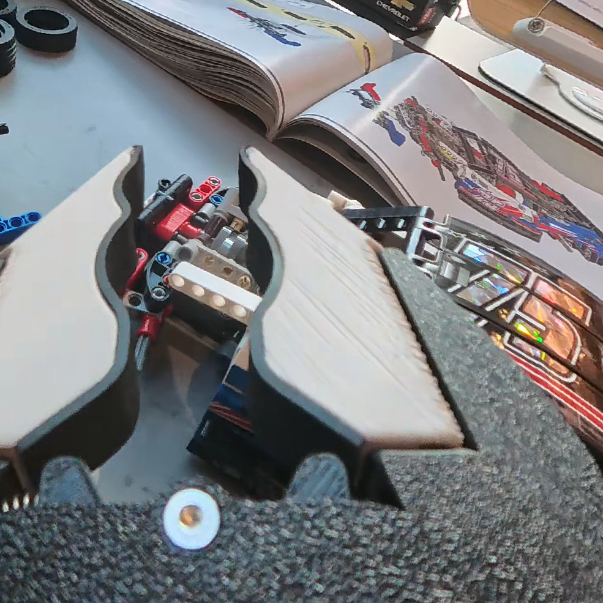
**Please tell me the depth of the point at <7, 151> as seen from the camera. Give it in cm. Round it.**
22 centimetres

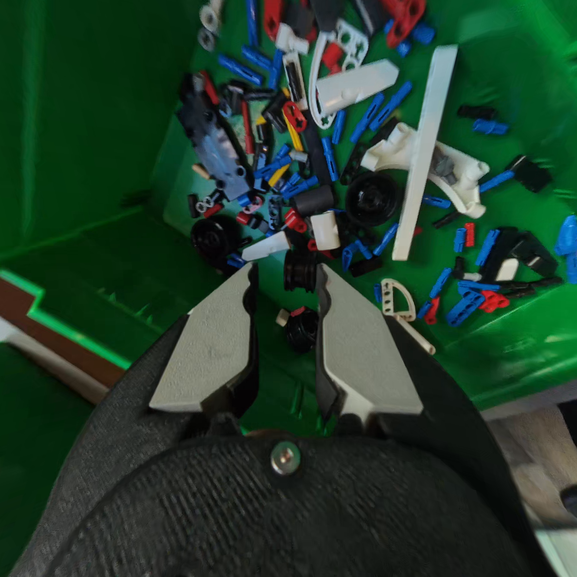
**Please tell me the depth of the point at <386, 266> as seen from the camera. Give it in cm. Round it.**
18 centimetres

